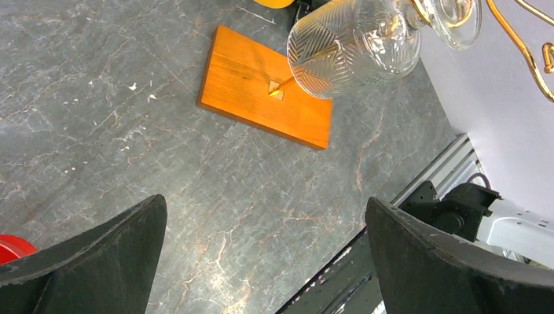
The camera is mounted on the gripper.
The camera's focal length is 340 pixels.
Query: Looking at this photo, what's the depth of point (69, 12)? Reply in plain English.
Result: Estimated at 38.6 cm.
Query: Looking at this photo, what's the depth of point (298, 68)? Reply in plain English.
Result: Estimated at 26.2 cm.
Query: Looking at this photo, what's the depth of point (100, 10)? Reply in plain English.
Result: Estimated at 40.5 cm.
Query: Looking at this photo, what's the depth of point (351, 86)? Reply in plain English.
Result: Estimated at 24.9 cm.
